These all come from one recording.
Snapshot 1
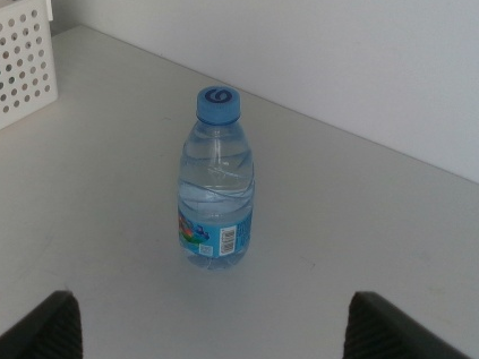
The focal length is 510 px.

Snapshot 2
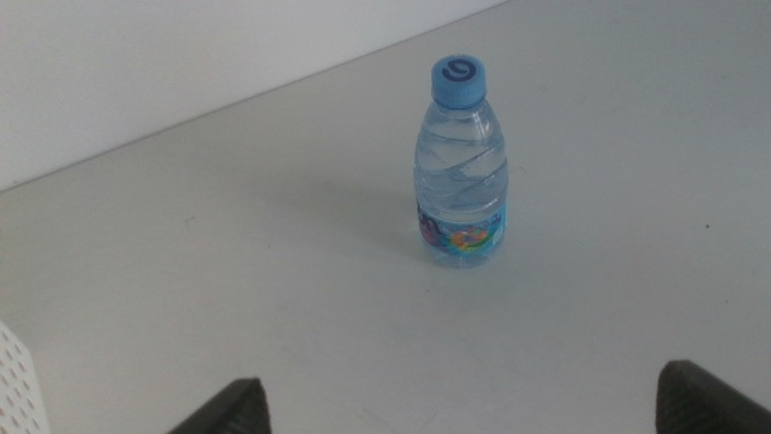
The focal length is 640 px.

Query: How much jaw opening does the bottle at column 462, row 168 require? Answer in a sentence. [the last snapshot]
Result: In reality, the bottle at column 462, row 168 is 6.1 cm wide.
